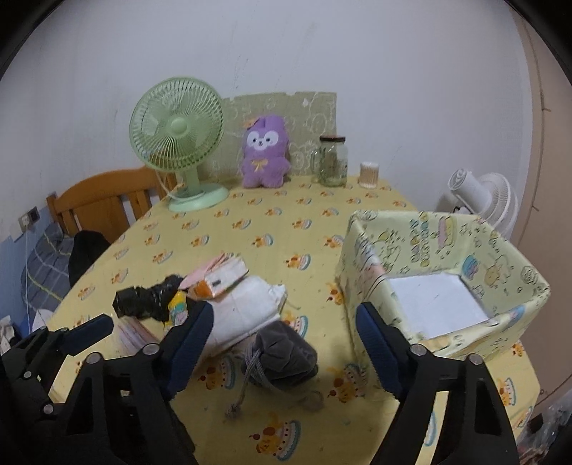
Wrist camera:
Query: need distance the spot at pixel (319,376) to the spot at pixel (262,130)
(Unit: cm) Tell me briefly.
Result: About 60.4 centimetres.
Query: Which has the larger depth value, the spot at pixel (364,261) or the spot at pixel (262,130)? Tell me briefly.
Result: the spot at pixel (262,130)
Query: I'd like to know which is nearer the camera: the spot at pixel (199,341) or the spot at pixel (169,185). Answer in a sentence.
Result: The spot at pixel (199,341) is nearer the lens.
Query: I want to know how far the spot at pixel (441,133) is from the camera. (Unit: cm) Tell me briefly.
Result: Somewhere near 56.3 centimetres.
Query: What distance is the spot at pixel (183,318) from the camera at, in cm? Tell me briefly.
Result: 17.4 centimetres from the camera.
Query: depth from camera for the spot at pixel (319,376)
(Unit: cm) Tell me briefly.
Result: Close to 17.1 centimetres.
